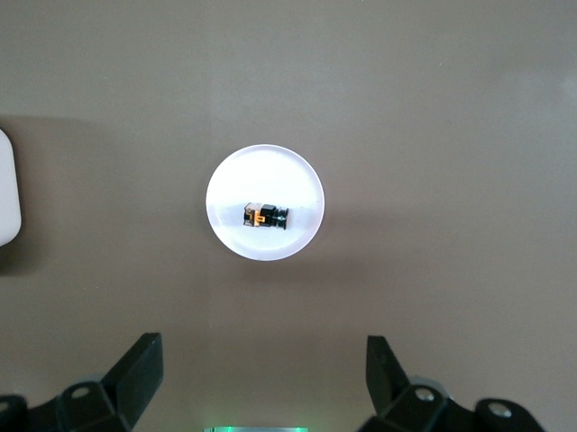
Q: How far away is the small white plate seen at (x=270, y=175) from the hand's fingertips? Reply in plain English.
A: Measured at the fingertips, my distance to the small white plate seen at (x=270, y=175) is 0.412 meters.
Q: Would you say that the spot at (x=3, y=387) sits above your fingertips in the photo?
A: No.
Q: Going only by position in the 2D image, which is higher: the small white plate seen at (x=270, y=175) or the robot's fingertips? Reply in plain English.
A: The small white plate seen at (x=270, y=175) is higher in the 2D image.
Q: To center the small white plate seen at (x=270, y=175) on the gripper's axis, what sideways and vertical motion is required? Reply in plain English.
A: Aligning the claw with the small white plate seen at (x=270, y=175) in the end effector's frame takes 0.017 meters to the left and 0.080 meters up.
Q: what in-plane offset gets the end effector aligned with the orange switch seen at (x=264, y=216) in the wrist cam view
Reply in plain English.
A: Aligning the claw with the orange switch seen at (x=264, y=216) in the tool frame takes 0.025 meters to the left and 0.019 meters up.
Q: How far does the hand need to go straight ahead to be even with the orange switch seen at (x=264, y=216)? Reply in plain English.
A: Measured along the approach axis, the fingertips are short of the orange switch seen at (x=264, y=216) by 0.372 meters.
